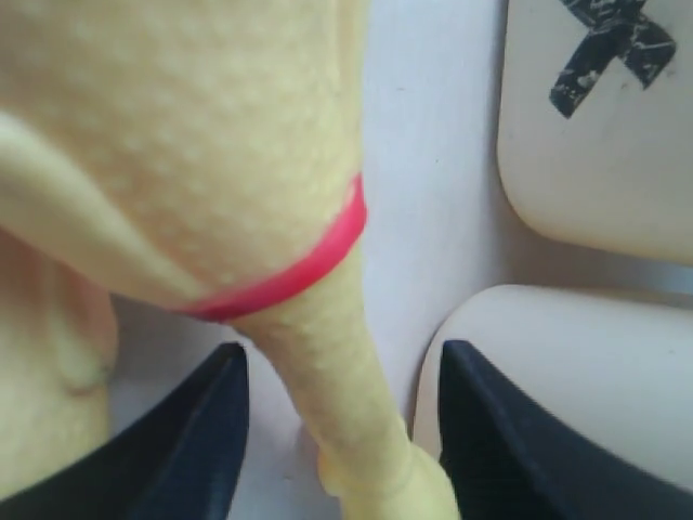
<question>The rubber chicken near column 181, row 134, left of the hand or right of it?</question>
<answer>Left</answer>
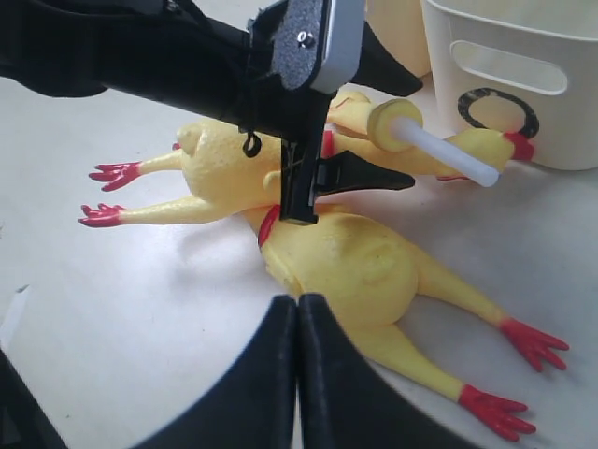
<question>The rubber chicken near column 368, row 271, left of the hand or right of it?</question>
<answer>Right</answer>
